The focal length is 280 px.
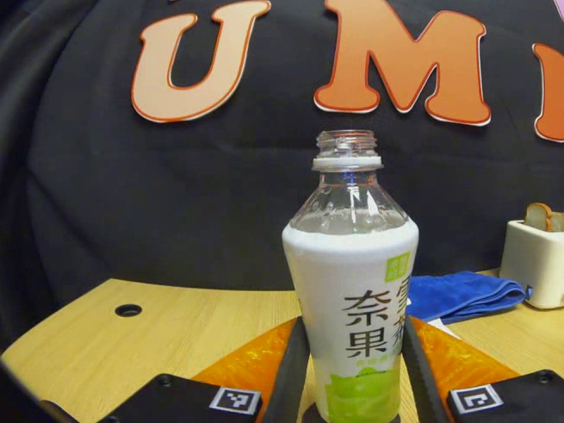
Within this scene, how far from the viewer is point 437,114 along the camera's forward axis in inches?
16.43

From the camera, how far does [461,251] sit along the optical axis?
0.488m

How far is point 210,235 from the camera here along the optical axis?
511 millimetres

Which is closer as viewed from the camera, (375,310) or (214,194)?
(375,310)

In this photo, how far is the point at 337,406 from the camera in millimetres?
121

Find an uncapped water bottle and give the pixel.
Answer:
[352, 316]

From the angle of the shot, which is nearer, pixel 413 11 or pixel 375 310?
pixel 375 310

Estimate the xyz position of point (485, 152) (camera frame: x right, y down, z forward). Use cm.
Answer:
(39.7, -13.6, 42.6)

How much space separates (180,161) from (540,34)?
93.9 centimetres

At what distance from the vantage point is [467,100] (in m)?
0.404

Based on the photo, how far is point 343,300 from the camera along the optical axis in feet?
0.309

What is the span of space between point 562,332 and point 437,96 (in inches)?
20.82

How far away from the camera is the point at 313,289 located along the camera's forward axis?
0.101 m

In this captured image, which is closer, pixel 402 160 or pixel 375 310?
pixel 375 310

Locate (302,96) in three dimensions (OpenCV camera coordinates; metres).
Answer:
(0.027, -0.228, 0.443)

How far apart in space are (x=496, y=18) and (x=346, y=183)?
0.721 meters

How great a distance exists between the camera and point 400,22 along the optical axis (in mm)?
392

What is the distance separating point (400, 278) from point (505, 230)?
0.586 metres
